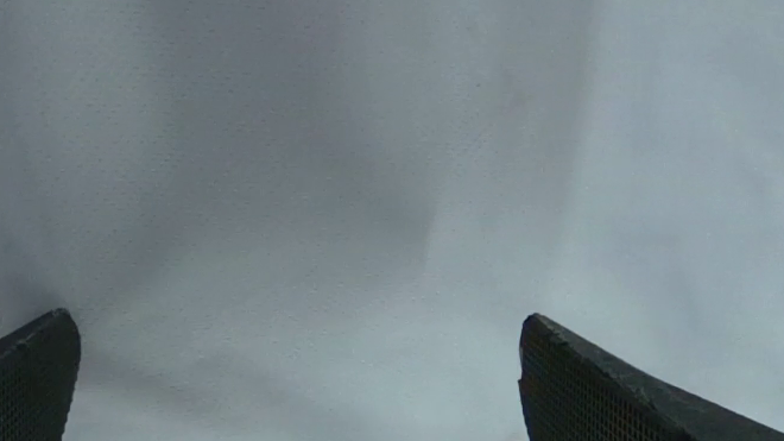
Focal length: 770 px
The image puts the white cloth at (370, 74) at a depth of 14.5 cm.
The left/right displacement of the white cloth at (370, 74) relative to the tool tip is 1.4 cm to the right.
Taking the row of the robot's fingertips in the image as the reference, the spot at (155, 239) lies above it.
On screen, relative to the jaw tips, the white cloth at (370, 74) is higher.
